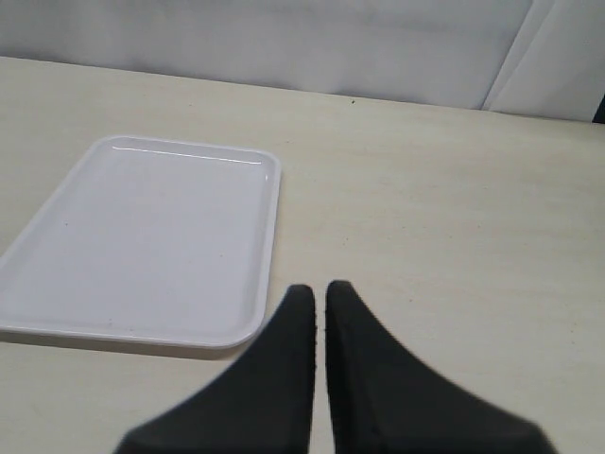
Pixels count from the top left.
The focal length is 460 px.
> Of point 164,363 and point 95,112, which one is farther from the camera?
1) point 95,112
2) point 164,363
1
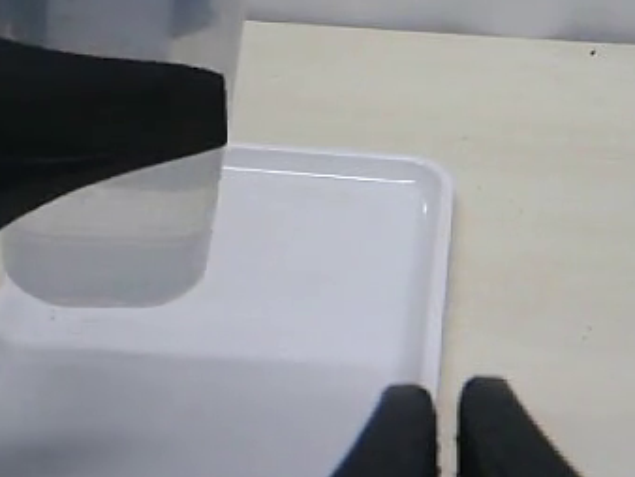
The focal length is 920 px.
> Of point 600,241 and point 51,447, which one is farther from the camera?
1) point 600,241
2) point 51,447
1
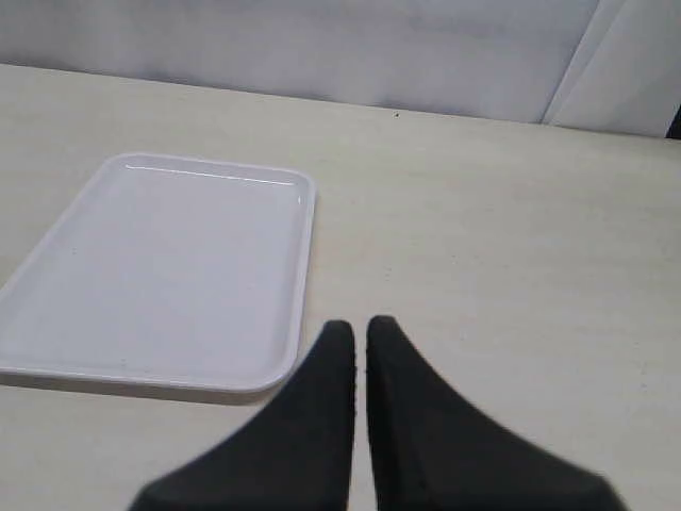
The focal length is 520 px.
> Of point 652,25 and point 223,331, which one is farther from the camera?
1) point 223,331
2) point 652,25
2
